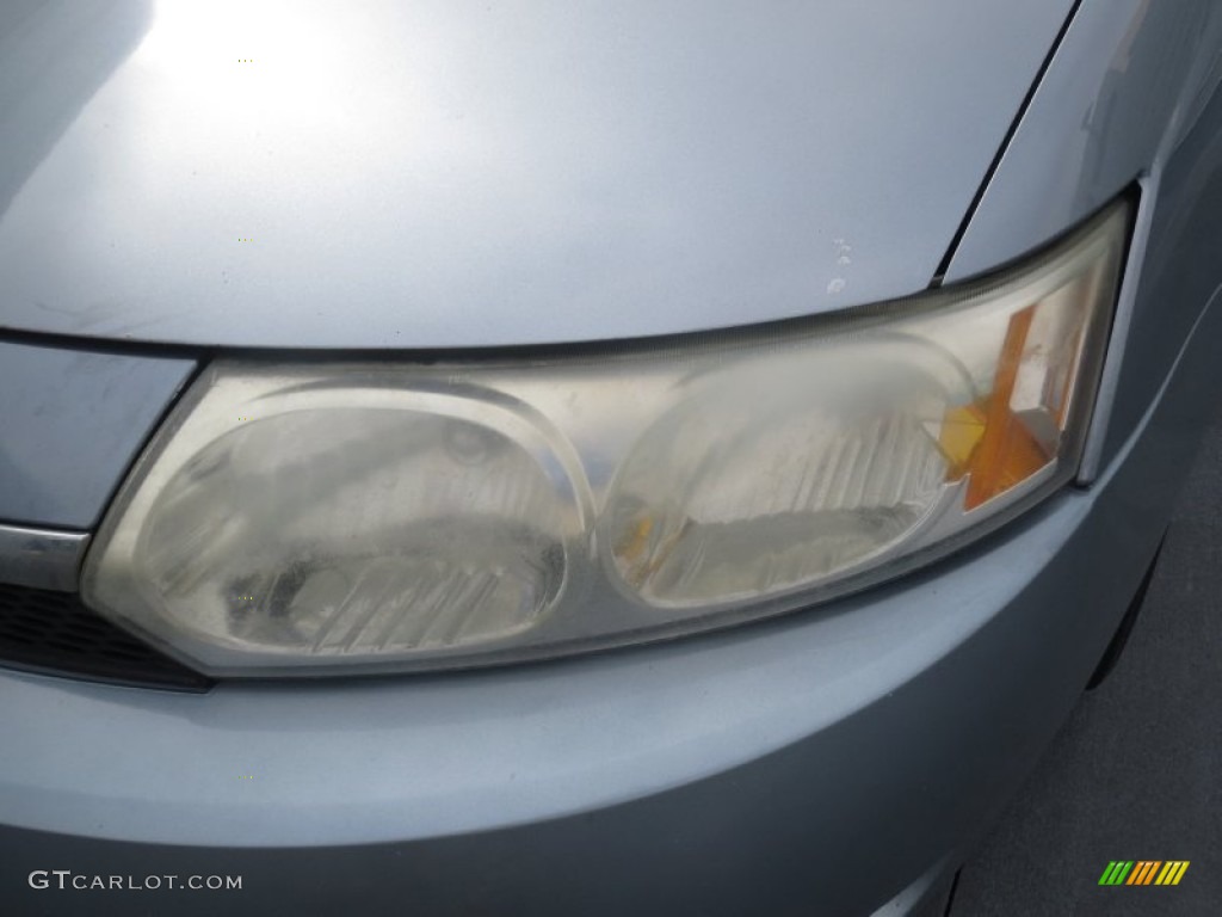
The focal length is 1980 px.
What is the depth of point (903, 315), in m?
0.93
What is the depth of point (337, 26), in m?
0.98
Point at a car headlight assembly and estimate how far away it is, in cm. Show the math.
Position in the image: (596, 475)
Opposite edges: (82, 578), (1093, 388)
Apparent span = sqrt((1093 - 82)^2 + (578 - 388)^2) = 1029 px
Actual span ≈ 48.0 cm
Depth = focal length * actual span / apparent span = 1980 * 48.0 / 1029 = 92.4 cm
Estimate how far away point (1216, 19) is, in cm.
115.4
